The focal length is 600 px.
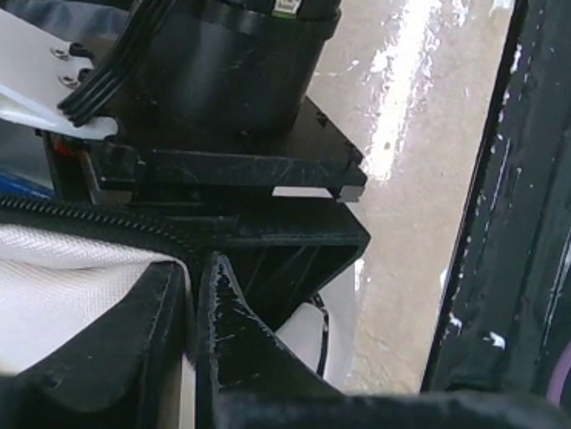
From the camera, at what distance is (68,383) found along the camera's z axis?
7.1 cm

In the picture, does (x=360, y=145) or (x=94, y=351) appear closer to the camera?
(x=94, y=351)

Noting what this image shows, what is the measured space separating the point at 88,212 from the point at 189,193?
3.0 centimetres

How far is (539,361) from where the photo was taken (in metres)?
0.403

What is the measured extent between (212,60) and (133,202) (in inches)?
1.74

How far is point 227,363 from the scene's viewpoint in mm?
83

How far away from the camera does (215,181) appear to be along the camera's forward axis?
167 mm

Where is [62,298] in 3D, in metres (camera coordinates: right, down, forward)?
(-0.061, 0.023, 0.160)

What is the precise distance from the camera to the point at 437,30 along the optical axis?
37.9 centimetres

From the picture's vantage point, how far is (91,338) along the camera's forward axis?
0.089m

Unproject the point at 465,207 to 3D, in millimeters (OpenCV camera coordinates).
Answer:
(113, -5, 393)

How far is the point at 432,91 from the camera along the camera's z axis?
1.259ft

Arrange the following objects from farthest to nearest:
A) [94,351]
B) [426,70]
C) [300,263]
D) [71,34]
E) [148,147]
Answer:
1. [426,70]
2. [71,34]
3. [300,263]
4. [148,147]
5. [94,351]

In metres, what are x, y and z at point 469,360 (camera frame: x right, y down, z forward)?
(0.116, 0.092, 0.404)

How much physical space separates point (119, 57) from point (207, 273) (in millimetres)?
68

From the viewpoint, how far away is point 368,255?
0.395m

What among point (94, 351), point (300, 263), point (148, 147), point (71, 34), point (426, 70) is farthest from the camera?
point (426, 70)

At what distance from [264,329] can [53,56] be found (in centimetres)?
11.8

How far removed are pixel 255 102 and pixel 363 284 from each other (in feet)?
0.806

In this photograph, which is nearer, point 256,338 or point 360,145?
point 256,338

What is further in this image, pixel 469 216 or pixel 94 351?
pixel 469 216

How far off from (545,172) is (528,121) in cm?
3.4

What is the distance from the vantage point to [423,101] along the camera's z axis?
0.384 metres
